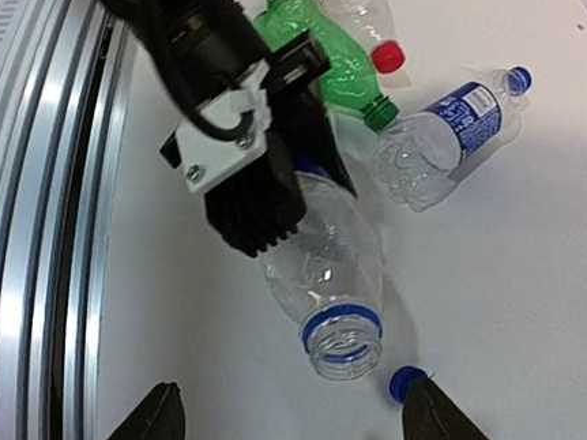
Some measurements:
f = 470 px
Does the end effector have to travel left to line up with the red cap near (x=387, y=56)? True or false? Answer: false
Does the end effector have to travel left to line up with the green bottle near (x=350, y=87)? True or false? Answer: false
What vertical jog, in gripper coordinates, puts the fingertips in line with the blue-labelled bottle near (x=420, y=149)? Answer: Go 6.6 centimeters down.
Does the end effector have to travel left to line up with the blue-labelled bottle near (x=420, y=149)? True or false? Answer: false
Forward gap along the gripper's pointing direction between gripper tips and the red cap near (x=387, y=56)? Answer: Still 37.6 centimeters.
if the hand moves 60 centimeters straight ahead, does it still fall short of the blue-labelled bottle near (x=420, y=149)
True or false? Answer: false
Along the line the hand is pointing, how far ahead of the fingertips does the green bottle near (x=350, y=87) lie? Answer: 34.5 centimeters from the fingertips.
